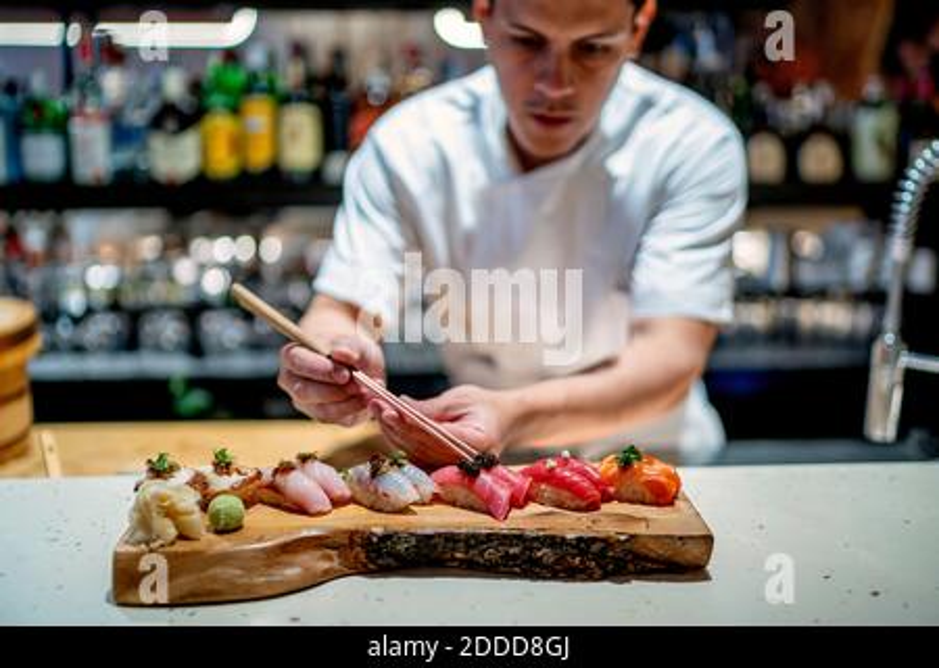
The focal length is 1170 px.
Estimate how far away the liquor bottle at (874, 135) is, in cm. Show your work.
Edge pixels: (874, 74), (874, 182)
Actual span ≈ 32.5 cm
Apparent span = 182 − 74 = 108 px
Depth = focal length × actual span ÷ apparent span = 1170 × 32.5 ÷ 108 = 352.1 cm
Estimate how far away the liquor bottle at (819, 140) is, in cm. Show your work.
Edge pixels: (811, 84), (825, 184)
Actual span ≈ 30.6 cm
Apparent span = √((825 − 811)² + (184 − 84)²) = 101 px
Depth = focal length × actual span ÷ apparent span = 1170 × 30.6 ÷ 101 = 354.5 cm
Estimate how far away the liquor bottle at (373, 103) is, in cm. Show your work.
Edge pixels: (387, 70), (349, 150)
Actual span ≈ 26.0 cm
Apparent span = √((387 − 349)² + (150 − 70)²) = 89 px
Depth = focal length × actual span ÷ apparent span = 1170 × 26.0 ÷ 89 = 341.8 cm
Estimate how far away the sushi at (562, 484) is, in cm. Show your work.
Edge pixels: (521, 472), (603, 484)
Actual span ≈ 11.0 cm
Apparent span = √((603 − 521)² + (484 − 472)²) = 83 px
Depth = focal length × actual span ÷ apparent span = 1170 × 11.0 ÷ 83 = 155.1 cm
